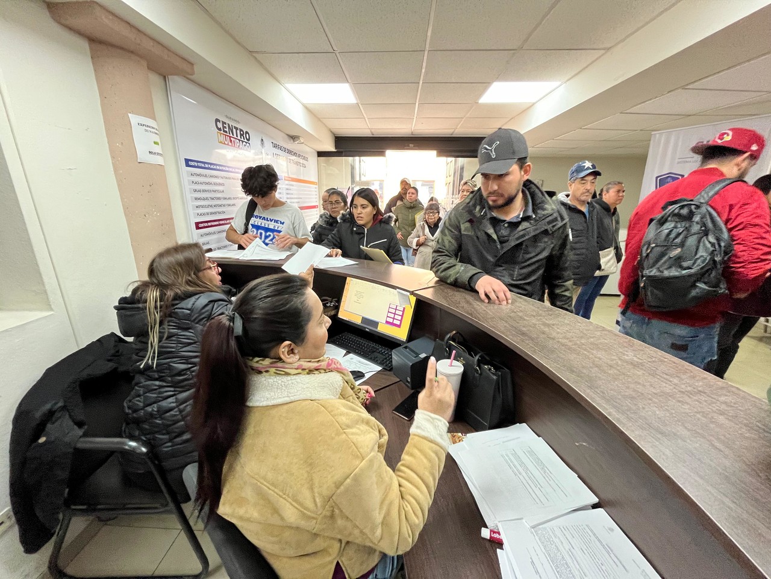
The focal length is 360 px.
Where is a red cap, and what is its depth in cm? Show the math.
Location: (735, 141)
Edge pixels: (691, 148), (765, 140)
Size in the image = sqrt((765 - 691)^2 + (148 - 140)^2) = 74 px
Real size: about 24.6 cm
Depth = focal length * real size / size in the image = 360 * 24.6 / 74 = 119.7 cm
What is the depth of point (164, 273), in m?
1.163
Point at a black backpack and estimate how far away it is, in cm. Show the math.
Location: (683, 253)
Edge pixels: (657, 310), (720, 179)
Size in the image = sqrt((720 - 657)^2 + (310 - 179)^2) = 145 px
Real size: about 45.7 cm
Depth = focal length * real size / size in the image = 360 * 45.7 / 145 = 113.5 cm
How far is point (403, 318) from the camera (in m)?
1.274
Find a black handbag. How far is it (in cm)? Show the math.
Location: (479, 385)
Edge pixels: (449, 333), (503, 425)
Size in the image = sqrt((503 - 449)^2 + (425 - 333)^2) = 107 px
Real size: about 27.0 cm
Depth = focal length * real size / size in the image = 360 * 27.0 / 107 = 90.8 cm
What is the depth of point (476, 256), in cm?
133.7
